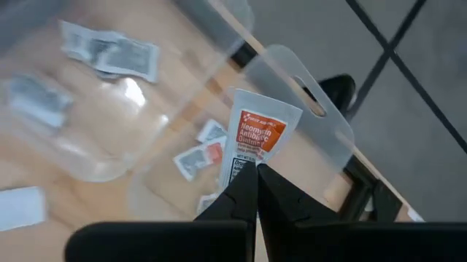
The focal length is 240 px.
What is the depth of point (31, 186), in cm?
21.0
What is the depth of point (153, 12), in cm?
25.7
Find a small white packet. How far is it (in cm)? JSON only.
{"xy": [213, 131], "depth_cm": 27.2}
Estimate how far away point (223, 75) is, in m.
0.28
